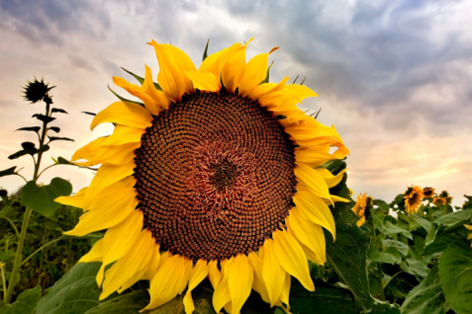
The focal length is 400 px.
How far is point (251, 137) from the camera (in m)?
0.424
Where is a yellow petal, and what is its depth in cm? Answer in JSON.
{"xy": [109, 209], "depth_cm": 39.8}
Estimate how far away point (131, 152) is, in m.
0.401
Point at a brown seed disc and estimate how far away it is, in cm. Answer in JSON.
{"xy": [214, 176], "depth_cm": 40.7}
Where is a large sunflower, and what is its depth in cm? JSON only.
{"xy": [209, 184], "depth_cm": 40.7}
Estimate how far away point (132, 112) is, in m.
0.394
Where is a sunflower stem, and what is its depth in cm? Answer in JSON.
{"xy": [18, 257], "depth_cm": 75.7}
